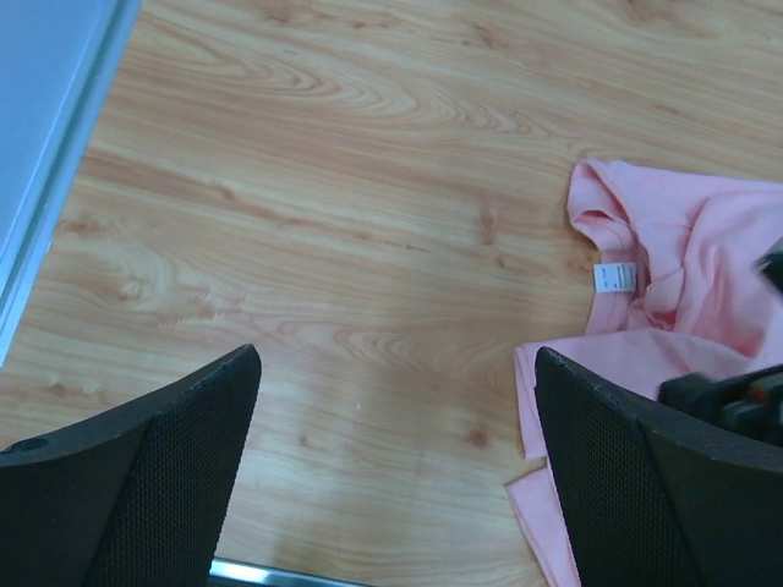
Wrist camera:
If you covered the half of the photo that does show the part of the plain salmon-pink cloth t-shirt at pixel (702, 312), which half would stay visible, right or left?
left
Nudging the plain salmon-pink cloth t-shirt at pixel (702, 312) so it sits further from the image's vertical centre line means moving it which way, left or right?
right
